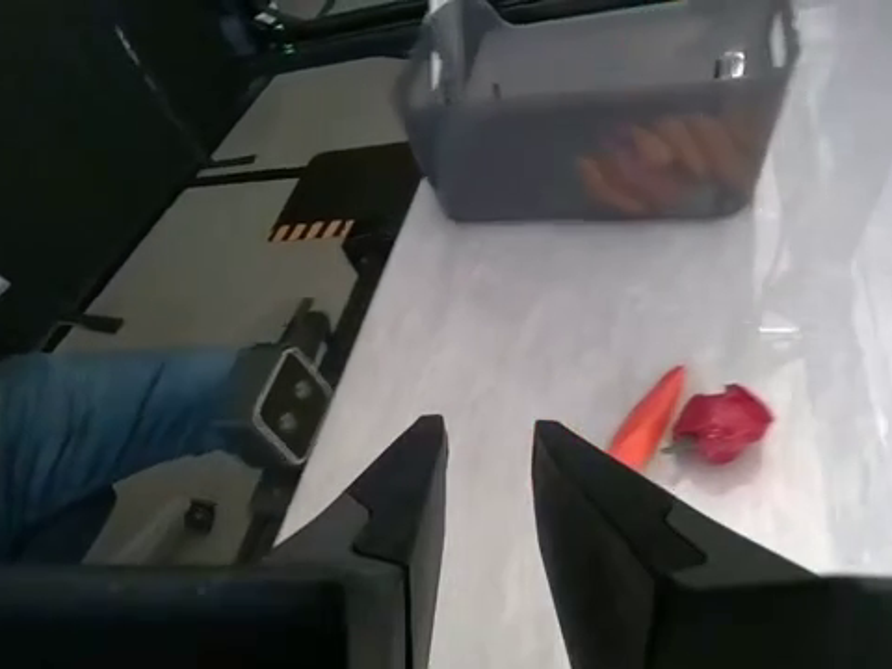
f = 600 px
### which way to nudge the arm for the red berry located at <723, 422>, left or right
Right.

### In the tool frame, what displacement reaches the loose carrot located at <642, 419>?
7.0 cm right; 6.0 cm down; 11.8 cm forward.

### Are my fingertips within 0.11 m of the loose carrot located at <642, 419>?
No.

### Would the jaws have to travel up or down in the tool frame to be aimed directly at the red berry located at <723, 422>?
Down.

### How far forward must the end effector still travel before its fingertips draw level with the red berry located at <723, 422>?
10.0 cm.

